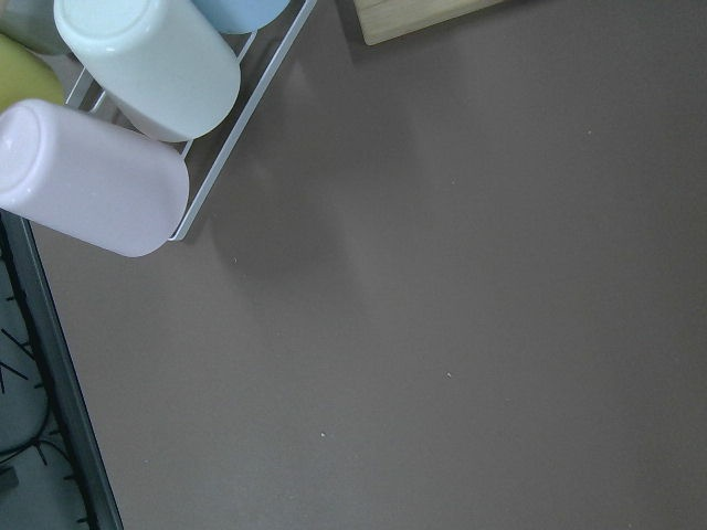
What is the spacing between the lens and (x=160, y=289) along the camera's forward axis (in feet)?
1.355

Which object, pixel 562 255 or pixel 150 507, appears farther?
pixel 150 507

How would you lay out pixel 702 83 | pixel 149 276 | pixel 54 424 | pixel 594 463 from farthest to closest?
pixel 54 424
pixel 149 276
pixel 594 463
pixel 702 83

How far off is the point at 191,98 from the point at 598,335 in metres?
0.315

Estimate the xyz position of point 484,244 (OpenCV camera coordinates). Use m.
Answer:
(0.096, -0.017, 0.378)

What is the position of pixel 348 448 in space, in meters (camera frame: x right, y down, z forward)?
(-0.004, 0.142, 0.403)

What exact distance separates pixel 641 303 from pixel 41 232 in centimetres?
46.9

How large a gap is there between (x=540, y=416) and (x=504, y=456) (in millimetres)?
41

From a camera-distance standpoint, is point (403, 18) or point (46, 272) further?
point (46, 272)

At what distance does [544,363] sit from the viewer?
37.8 cm

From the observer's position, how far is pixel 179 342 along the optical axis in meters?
0.414

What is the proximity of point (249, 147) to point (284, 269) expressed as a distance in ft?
0.322

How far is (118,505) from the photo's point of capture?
431 millimetres

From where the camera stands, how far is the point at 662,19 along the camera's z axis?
1.150ft

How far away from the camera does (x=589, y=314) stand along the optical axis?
1.219ft

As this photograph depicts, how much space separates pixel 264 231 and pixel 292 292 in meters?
0.052

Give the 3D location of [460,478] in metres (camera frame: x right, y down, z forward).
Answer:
(0.081, 0.161, 0.393)

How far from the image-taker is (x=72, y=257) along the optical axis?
1.379 ft

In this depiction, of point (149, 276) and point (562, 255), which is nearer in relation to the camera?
point (562, 255)

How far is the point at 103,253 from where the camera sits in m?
0.417

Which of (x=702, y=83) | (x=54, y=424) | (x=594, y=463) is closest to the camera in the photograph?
(x=702, y=83)

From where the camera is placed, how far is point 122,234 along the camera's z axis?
0.948ft

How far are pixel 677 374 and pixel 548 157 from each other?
0.181 m
